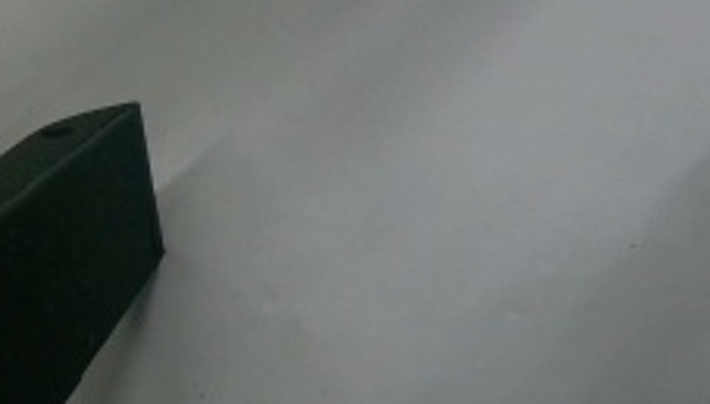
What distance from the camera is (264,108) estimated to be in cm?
10.8

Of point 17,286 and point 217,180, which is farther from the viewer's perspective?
point 217,180

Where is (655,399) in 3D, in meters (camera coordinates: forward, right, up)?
(0.088, 0.040, -0.026)

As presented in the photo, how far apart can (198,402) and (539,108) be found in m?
0.065

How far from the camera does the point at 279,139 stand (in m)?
0.106

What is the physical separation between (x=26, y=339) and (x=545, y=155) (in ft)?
0.233

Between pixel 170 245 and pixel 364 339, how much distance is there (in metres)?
0.031

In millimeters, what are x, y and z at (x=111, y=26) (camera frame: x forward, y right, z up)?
(115, -40, 29)

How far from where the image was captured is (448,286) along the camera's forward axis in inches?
3.77

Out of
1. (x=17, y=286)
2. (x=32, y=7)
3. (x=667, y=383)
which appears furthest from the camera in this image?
(x=32, y=7)

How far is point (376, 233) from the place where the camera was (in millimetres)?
99

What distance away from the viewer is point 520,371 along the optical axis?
0.091m

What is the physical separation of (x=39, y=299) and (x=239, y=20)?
6.0 centimetres

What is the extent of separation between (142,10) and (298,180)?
41mm

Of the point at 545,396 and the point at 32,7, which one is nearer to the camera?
the point at 545,396

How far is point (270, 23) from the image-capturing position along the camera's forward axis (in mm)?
113

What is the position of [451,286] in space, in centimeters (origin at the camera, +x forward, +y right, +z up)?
(9.6, 1.4, -1.2)

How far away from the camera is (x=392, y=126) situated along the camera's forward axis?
10.5cm

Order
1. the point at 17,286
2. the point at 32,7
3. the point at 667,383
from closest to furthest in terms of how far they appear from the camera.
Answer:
the point at 17,286
the point at 667,383
the point at 32,7

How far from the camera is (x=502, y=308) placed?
0.094 m

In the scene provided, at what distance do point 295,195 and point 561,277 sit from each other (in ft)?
0.132

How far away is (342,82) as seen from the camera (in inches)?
4.26
